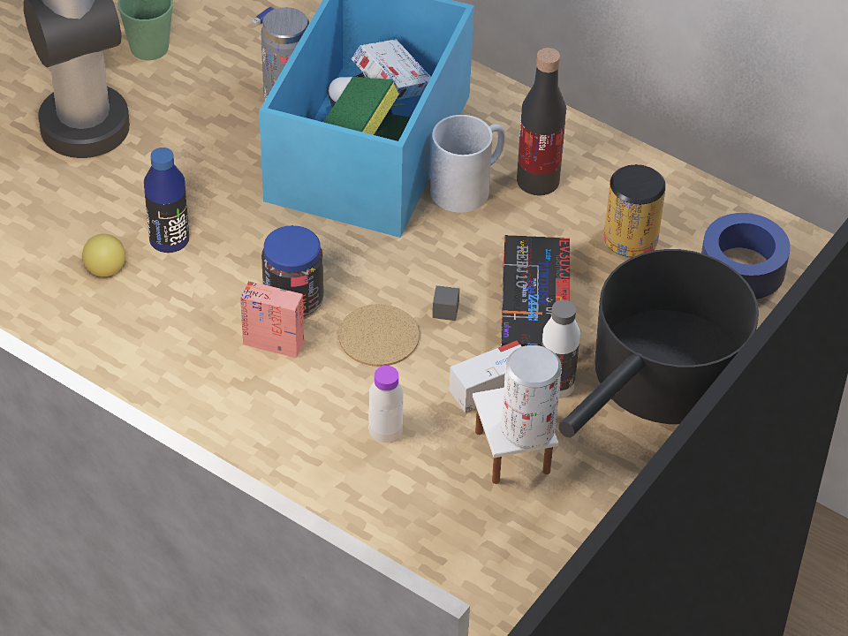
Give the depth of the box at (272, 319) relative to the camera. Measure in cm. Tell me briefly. 291 cm from the camera.
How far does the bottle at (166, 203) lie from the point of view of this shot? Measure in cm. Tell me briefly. 300 cm, roughly.
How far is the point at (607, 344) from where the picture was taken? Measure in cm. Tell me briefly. Roughly 286 cm from the viewpoint.
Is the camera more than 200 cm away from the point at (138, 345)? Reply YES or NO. YES
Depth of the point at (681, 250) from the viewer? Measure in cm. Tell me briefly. Approximately 294 cm.
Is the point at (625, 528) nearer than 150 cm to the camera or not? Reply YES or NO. NO
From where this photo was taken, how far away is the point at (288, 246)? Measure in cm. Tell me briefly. About 294 cm from the camera.
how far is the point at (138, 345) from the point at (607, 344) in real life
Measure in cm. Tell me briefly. roughly 61 cm
